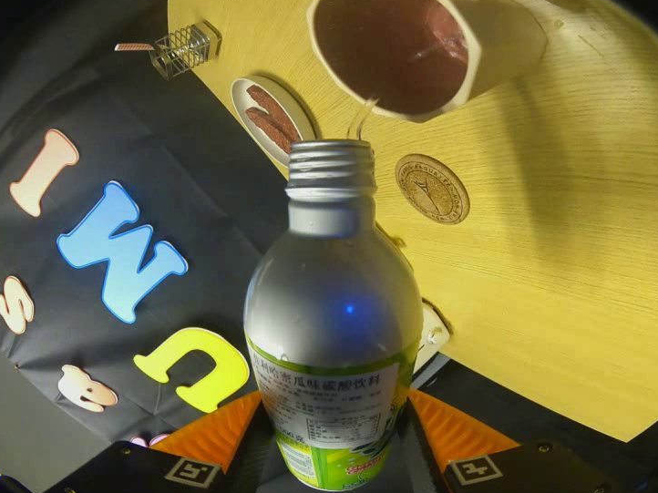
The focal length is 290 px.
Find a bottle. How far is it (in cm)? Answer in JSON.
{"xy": [333, 319], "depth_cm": 7.9}
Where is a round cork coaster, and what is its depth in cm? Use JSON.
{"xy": [430, 184], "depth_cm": 29.0}
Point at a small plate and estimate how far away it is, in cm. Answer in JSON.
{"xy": [272, 88], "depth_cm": 31.0}
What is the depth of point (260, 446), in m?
0.10
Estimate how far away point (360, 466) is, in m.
0.11
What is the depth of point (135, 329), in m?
0.66
